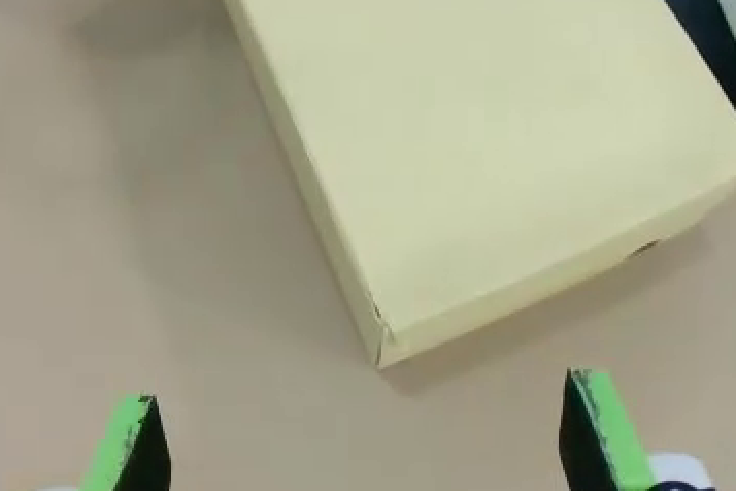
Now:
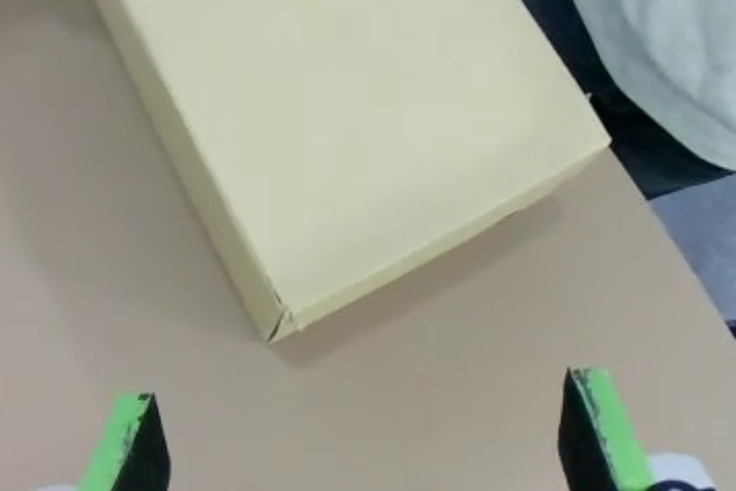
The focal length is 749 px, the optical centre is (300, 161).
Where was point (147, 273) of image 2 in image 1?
[258, 285]
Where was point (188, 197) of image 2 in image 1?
[308, 209]
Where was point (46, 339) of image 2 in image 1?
[146, 345]
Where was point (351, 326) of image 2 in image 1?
[470, 357]
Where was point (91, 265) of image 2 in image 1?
[200, 273]
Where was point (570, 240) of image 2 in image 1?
[714, 277]
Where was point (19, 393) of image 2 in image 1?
[112, 398]
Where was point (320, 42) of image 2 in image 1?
[444, 42]
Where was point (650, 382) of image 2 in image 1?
out of view
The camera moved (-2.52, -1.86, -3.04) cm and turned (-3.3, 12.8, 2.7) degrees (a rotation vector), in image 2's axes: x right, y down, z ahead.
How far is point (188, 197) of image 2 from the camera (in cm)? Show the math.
Match in image 1: (308, 209)
Lens distortion: small
With the camera's turn undone = (308, 209) rotated by (3.3, -12.8, -2.7) degrees = (140, 170)
Parallax in x = 140 - 188 = -48 px
Pixels from centre = 140 - 300 = -160 px
Depth = (focal length · move right - pixels from centre · move ahead) / parallax = (749 · (-2.52) - (-160) · (-3.04)) / (-48) = (-1887.48 - 486.4) / (-48) = -2373.88 / (-48) = 49.5 cm
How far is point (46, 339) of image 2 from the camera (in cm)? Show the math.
Match in image 1: (146, 345)
Lens distortion: too large to triangulate
Depth by eye ≈ 44.9 cm
